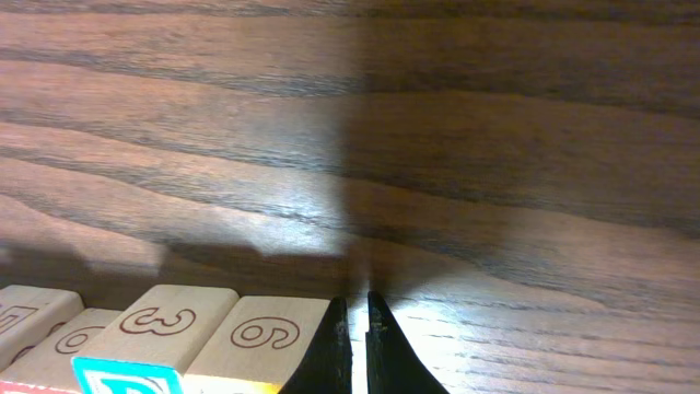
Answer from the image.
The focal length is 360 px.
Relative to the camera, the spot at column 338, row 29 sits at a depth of 77 mm.
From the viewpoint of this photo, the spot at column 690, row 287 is 82 mm away.
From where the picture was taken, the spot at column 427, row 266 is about 92 mm away.
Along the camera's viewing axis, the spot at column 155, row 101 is 91 mm out.
